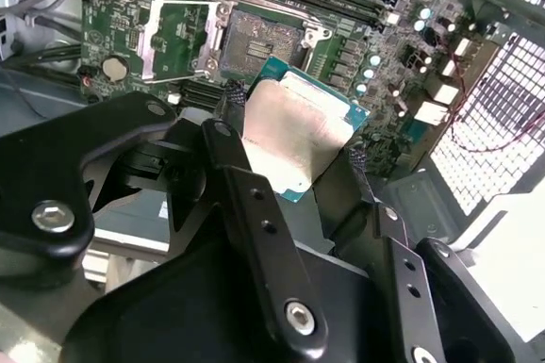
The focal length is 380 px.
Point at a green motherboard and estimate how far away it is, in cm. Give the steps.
Location: (187, 13)
Edges: (83, 55), (443, 55)
Size in pixels = 443 − 83 = 360 px
Actual size ≈ 29.8 cm
Distance = focal length × actual size / size in pixels = 380 × 29.8 / 360 = 31.5 cm
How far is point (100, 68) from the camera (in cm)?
31.9
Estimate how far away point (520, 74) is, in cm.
24.3
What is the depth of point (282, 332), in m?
0.058
